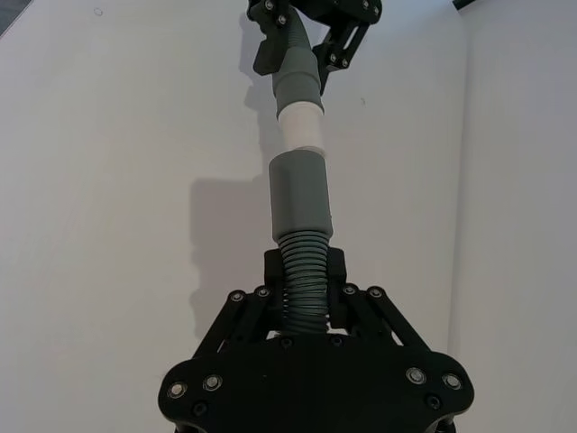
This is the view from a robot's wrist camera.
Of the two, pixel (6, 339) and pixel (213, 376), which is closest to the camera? pixel (213, 376)
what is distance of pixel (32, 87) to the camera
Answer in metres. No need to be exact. 0.19
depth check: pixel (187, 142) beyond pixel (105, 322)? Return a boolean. true
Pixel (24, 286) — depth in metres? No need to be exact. 0.16
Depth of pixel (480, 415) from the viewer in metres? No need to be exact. 0.40
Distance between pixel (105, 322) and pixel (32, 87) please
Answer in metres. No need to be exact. 0.13
